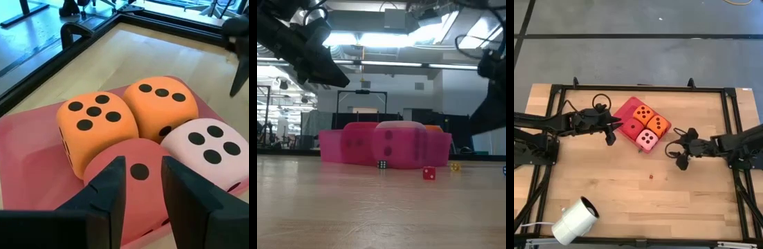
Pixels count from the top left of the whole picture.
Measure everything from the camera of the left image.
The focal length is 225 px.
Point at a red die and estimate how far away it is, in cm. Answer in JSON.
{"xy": [132, 172], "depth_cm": 20.6}
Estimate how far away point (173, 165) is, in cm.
9.3
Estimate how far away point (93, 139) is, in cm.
23.1
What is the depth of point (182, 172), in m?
0.085
